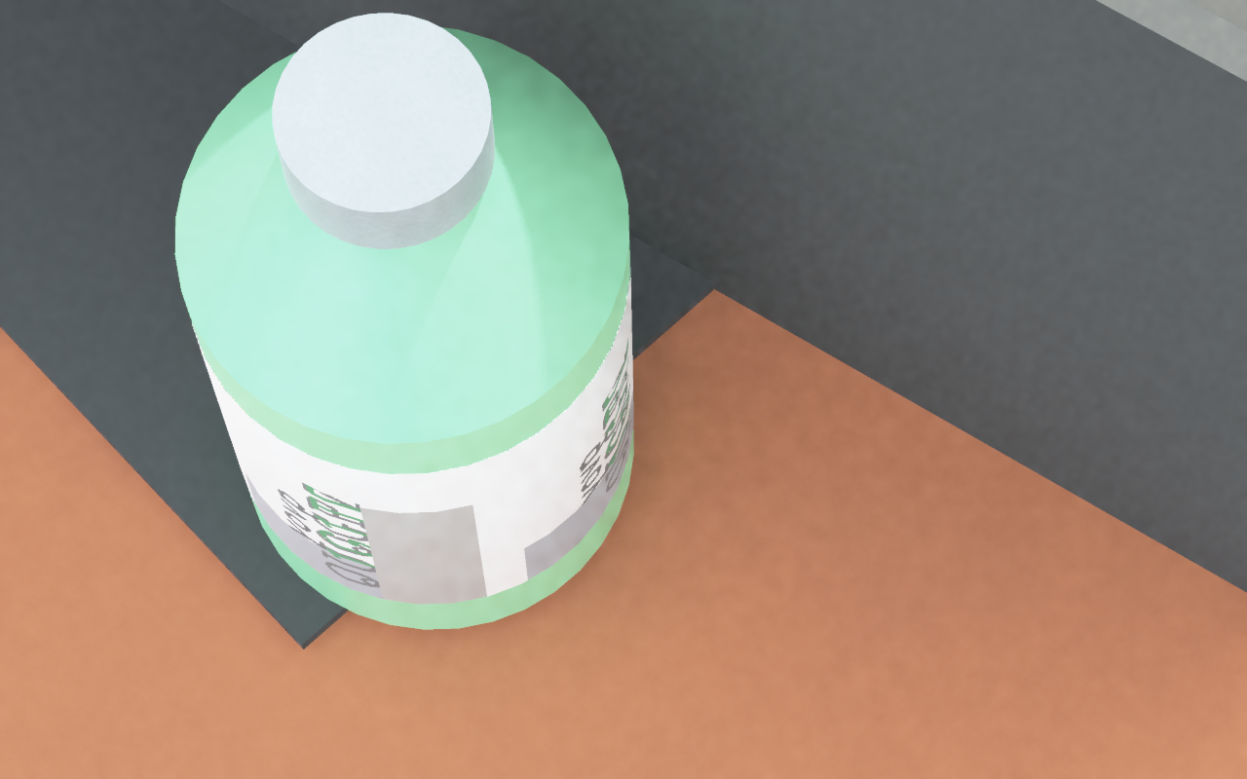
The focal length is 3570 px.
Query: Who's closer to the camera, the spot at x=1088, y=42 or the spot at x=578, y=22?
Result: The spot at x=1088, y=42.
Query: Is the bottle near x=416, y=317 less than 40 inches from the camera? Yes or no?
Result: Yes.
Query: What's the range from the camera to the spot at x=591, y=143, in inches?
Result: 20.7 inches.
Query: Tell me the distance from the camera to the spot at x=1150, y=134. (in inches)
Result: 19.0 inches.
